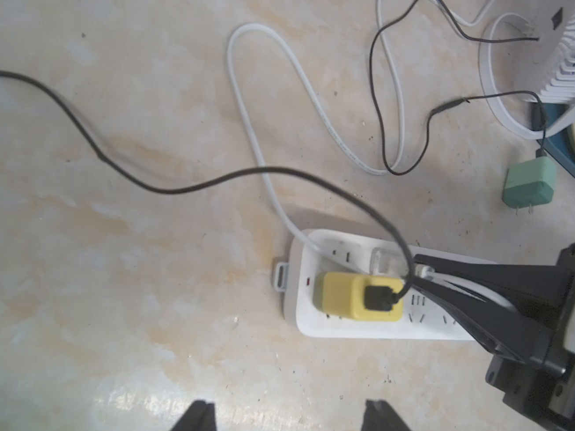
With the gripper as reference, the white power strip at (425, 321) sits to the right.
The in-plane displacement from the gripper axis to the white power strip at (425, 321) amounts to 12 centimeters right and 9 centimeters down.
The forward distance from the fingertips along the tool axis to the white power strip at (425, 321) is 13 centimeters.
